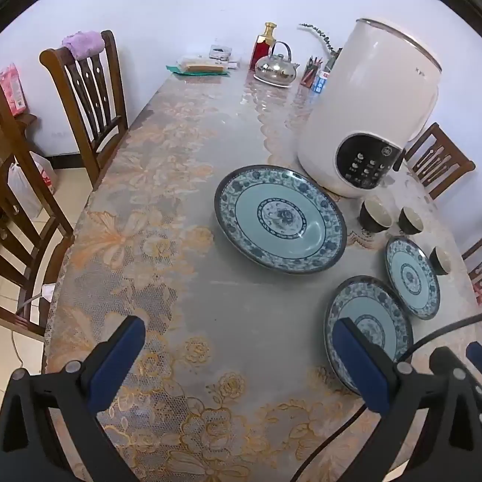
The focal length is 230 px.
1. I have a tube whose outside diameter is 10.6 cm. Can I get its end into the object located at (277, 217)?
yes
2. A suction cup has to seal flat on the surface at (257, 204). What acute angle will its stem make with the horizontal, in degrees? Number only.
87
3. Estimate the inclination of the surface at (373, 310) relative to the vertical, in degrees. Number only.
85
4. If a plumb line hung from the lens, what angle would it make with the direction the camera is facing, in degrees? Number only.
36
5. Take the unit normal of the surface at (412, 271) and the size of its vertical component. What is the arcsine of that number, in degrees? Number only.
89
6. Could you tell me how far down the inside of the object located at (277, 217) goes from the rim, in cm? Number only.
1.4
